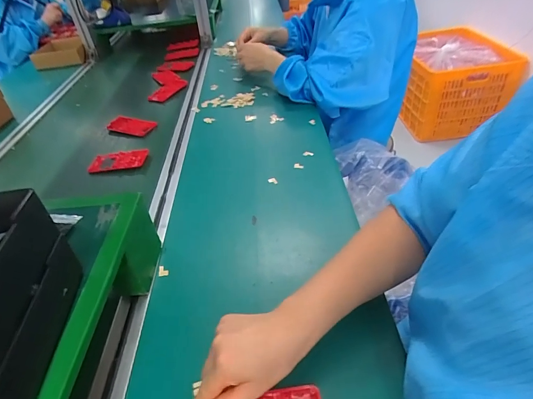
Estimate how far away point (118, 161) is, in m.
0.731
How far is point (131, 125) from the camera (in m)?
0.855
